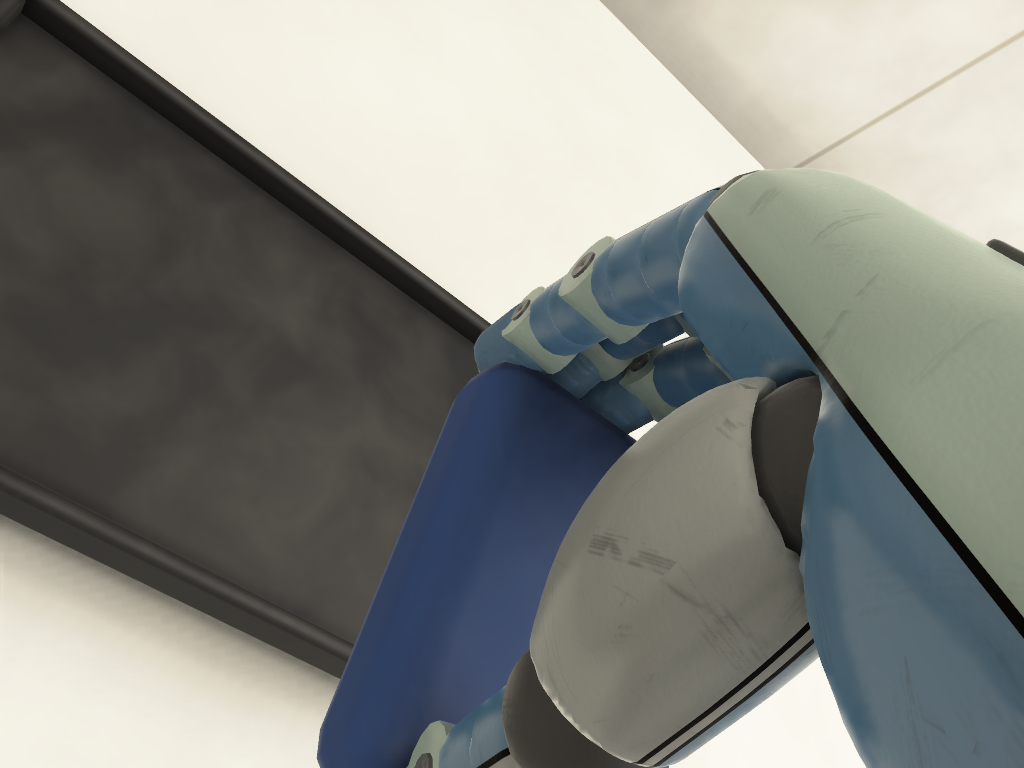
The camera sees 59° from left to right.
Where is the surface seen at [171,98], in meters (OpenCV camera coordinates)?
(-0.154, -0.129, 0.411)

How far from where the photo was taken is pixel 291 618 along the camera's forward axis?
1.177 ft

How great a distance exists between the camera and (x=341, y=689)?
0.140 metres

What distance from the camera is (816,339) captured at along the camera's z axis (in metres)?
0.080

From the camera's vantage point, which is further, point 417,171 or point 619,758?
point 417,171

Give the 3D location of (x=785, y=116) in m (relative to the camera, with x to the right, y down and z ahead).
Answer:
(0.277, -0.271, 0.920)

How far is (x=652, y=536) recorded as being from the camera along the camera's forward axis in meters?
0.079

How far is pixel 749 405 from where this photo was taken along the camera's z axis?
79 mm

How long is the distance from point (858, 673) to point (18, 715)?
34.2 cm

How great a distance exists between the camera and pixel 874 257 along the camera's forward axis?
82 millimetres

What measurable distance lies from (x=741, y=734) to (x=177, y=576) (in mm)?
386

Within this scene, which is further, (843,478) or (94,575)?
(94,575)

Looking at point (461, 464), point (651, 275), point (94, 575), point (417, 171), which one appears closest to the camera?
point (651, 275)

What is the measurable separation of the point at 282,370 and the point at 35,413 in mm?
107

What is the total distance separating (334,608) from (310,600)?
12 mm

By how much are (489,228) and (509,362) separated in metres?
0.423

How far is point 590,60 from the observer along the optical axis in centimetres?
74.1

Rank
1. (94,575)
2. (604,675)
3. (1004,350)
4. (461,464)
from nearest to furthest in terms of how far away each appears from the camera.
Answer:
(1004,350) < (604,675) < (461,464) < (94,575)

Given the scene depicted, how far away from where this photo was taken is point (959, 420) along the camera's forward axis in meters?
0.062

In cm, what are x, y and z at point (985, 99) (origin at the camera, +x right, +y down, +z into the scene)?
(44.8, -26.9, 86.0)

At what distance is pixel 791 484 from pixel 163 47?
0.478 metres

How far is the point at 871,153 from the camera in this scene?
36.68 inches

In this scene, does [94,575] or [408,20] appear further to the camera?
[408,20]
